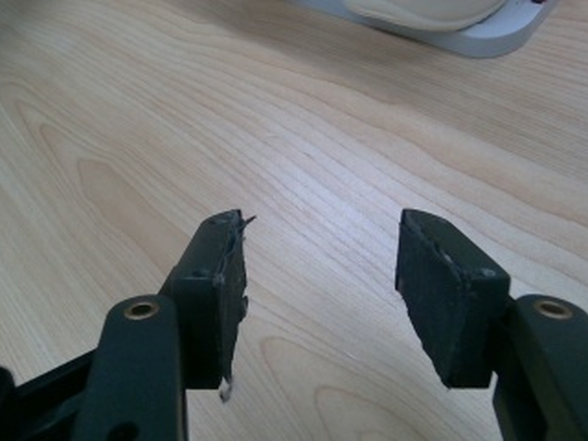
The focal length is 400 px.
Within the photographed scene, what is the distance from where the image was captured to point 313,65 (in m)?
0.232

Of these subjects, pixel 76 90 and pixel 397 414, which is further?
pixel 76 90

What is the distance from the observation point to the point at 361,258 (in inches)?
6.76

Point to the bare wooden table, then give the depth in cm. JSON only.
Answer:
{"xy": [452, 138], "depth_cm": 18.6}

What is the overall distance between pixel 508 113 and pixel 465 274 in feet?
0.474

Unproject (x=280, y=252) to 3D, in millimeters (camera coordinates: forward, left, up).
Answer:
(184, 6, -15)

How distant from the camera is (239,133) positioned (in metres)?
0.224

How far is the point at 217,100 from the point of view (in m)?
0.241

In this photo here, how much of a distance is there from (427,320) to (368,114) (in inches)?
5.57

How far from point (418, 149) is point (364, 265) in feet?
0.204

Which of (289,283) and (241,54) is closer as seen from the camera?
(289,283)

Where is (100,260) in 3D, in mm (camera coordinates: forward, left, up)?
(211, 103, -21)

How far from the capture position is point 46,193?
0.246 m

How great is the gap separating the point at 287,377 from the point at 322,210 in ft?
0.245

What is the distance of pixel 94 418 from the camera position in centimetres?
4.8

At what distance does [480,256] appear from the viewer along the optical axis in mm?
77

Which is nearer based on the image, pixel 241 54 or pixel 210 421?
pixel 210 421

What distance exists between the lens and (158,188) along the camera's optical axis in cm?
22.2
